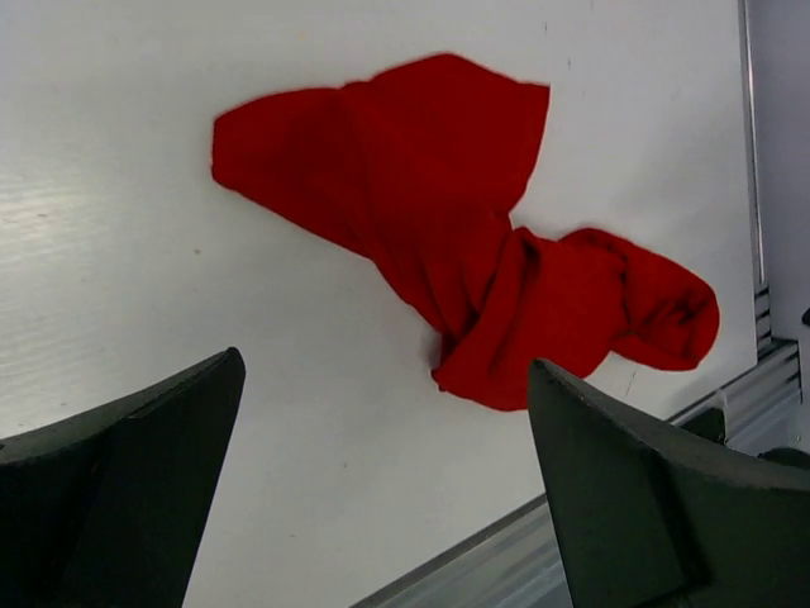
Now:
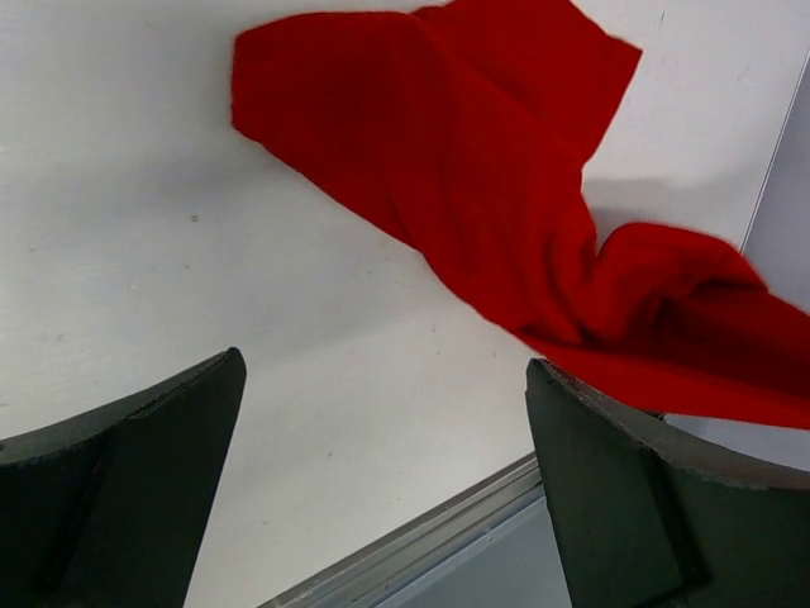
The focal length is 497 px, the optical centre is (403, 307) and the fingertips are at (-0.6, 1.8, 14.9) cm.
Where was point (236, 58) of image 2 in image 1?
[215, 135]
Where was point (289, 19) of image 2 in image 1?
[251, 103]
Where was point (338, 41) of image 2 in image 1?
[285, 111]
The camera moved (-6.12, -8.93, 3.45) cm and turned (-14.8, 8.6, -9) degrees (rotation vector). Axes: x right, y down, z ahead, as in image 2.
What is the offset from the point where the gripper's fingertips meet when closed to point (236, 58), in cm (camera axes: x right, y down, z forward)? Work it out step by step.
Same point in image 1: (215, 135)
Lens distortion: small
With the camera's turn undone = (215, 135) rotated by (14.8, -8.6, 9) degrees = (135, -90)
Disparity in y = -90 − 58 = -148 px
Pixels from centre = -90 − 307 = -397 px
Depth = (focal length × move down − pixels from centre × move ahead) / disparity = (497 × (-8.93) − (-397) × 3.45) / (-148) = (-4438.21 − (-1369.65)) / (-148) = -3068.56 / (-148) = 20.7 cm
Right of the camera = (x − centre x) × depth / focal length = (236 − 403) × 20.7 / 497 = -7.0 cm
Down from the camera = (y − centre y) × depth / focal length = (58 − 307) × 20.7 / 497 = -10.4 cm
From the fingertips = (right, down, depth) − fingertips = (-7.0, -10.4, 20.7) − (-0.6, 1.8, 14.9) = (-6.4, -12.2, 5.8) cm
Between the fingers? no
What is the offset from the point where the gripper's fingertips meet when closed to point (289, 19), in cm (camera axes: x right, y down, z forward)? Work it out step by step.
Same point in image 1: (251, 103)
Lens distortion: small
With the camera's turn undone = (251, 103) rotated by (14.8, -8.6, 9) degrees = (184, -124)
Disparity in y = -124 − 19 = -143 px
Pixels from centre = -124 − 307 = -431 px
Depth = (focal length × move down − pixels from centre × move ahead) / disparity = (497 × (-8.93) − (-431) × 3.45) / (-143) = (-4438.21 − (-1486.95)) / (-143) = -2951.26 / (-143) = 20.6 cm
Right of the camera ≈ -4.8 cm
Down from the camera ≈ -12.1 cm
From the fingertips = (right, down, depth) − fingertips = (-4.8, -12.1, 20.6) − (-0.6, 1.8, 14.9) = (-4.2, -13.9, 5.7) cm
Between the fingers? no
